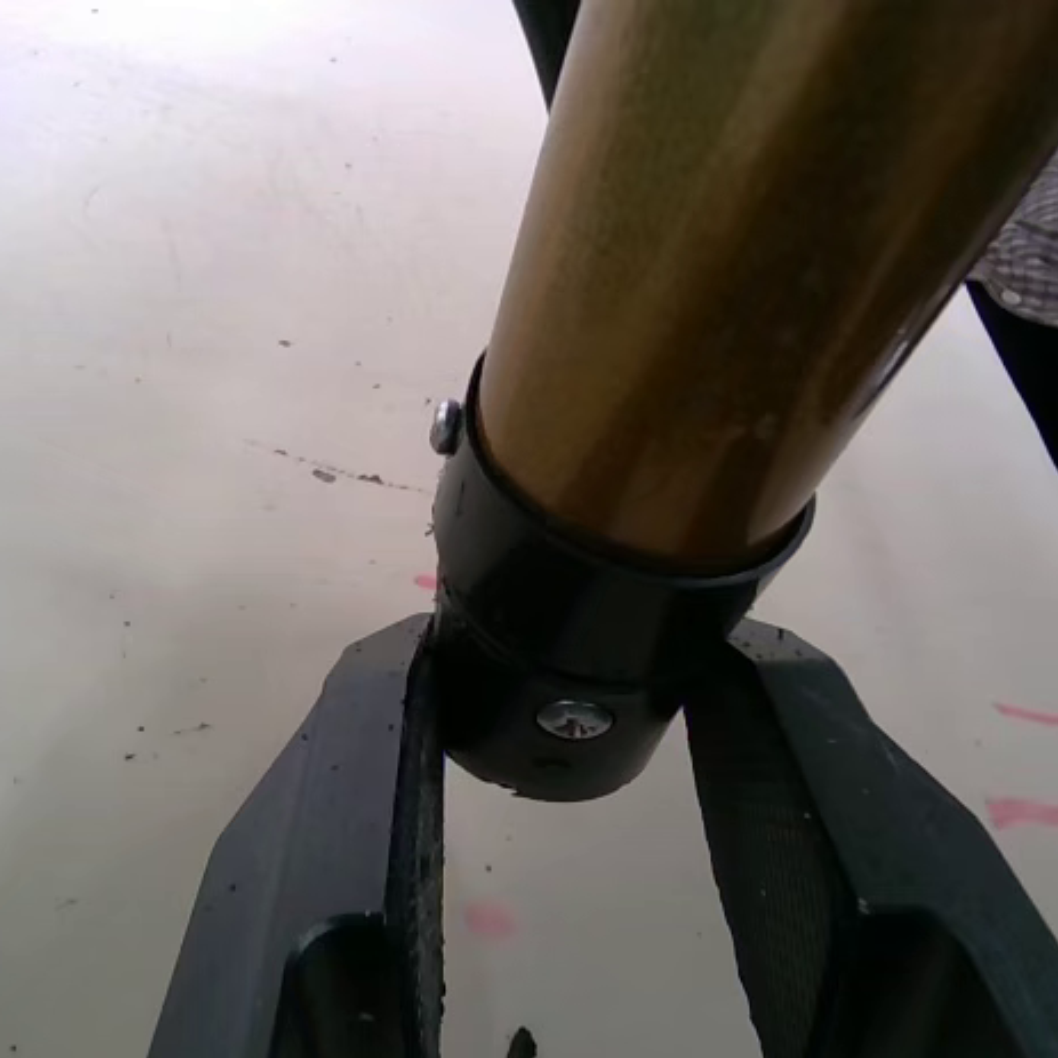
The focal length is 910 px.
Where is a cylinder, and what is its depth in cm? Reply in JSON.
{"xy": [780, 314], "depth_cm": 5.7}
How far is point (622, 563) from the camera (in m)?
0.070
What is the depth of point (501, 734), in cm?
8.6
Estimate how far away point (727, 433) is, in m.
0.061
